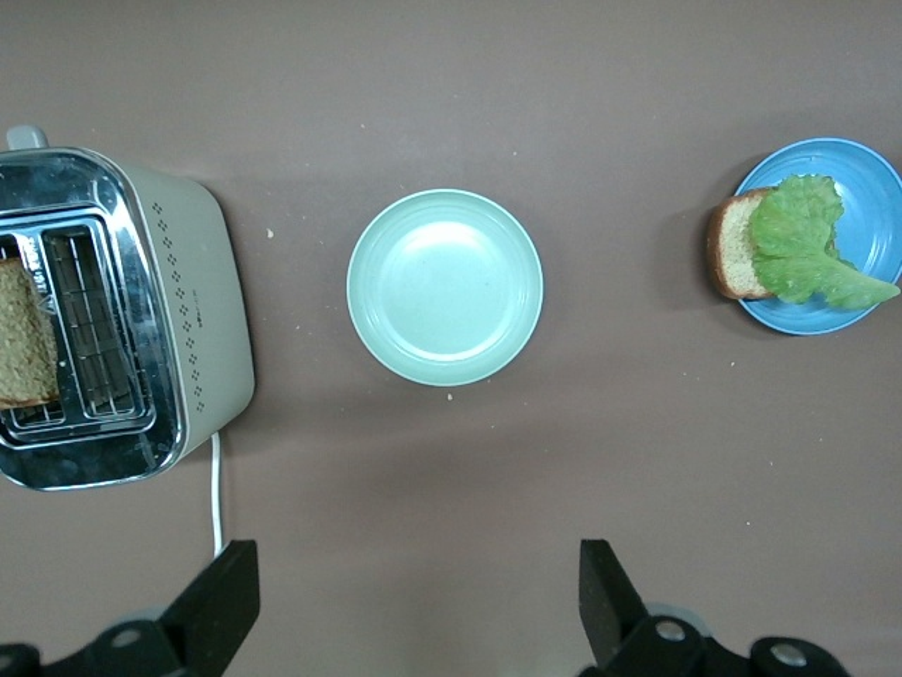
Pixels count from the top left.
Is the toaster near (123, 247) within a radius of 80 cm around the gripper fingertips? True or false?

True.

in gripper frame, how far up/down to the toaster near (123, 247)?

Up by 11.1 cm.

